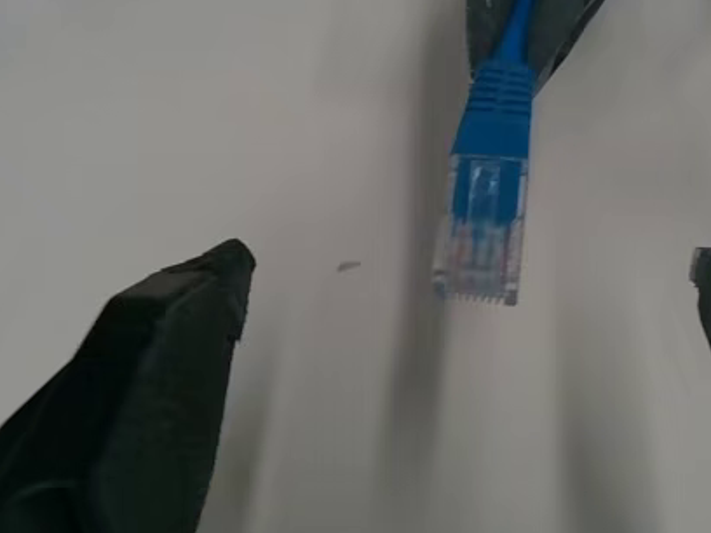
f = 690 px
Depth comparison between the spot at 497,67 and the spot at 304,354: which is farther?
Answer:
The spot at 304,354
Which has more distance from the camera: the spot at 331,485 or the spot at 462,290?
Answer:
The spot at 331,485
I want to know how far the spot at 478,458 is from the camera.
Answer:
15.4 cm
